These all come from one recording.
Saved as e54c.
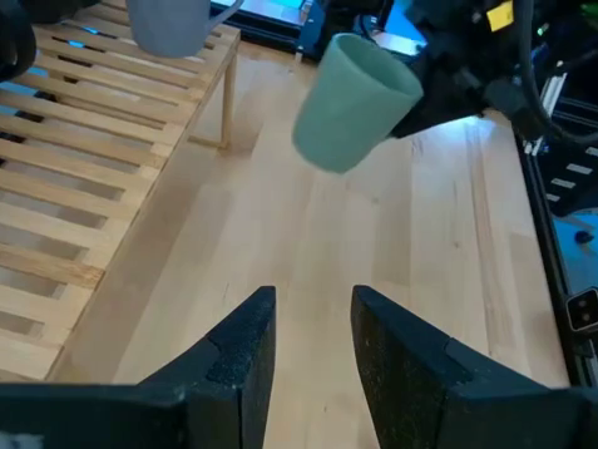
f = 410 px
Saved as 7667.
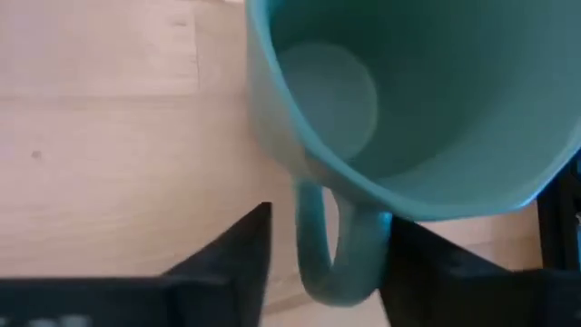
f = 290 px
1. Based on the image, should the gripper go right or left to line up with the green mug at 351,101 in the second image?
right
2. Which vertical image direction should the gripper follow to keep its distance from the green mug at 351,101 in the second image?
down
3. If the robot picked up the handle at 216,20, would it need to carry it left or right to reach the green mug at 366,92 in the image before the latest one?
right
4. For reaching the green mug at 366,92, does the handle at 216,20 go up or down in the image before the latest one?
down
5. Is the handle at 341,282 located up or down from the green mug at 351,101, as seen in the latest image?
down
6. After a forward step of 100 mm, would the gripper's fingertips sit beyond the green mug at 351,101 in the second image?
yes
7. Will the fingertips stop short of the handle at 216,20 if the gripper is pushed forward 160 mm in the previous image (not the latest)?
yes
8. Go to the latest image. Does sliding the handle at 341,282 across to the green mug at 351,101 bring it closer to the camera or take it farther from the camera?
farther
